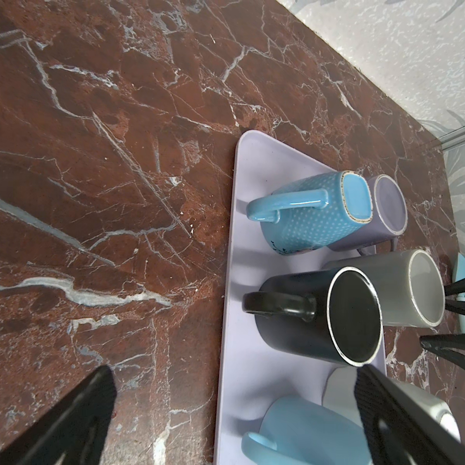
[request] A box must be placed so both the lilac mug located at 387,225 and the black mug located at 315,310 are to its left in the image. Which one should it sit just beside, the lilac mug located at 387,225 or the black mug located at 315,310?
[reply] the lilac mug
[request] In this photo, which edge of the lilac mug located at 387,225 faces toward the black mug located at 315,310: right or left?
[reply] left
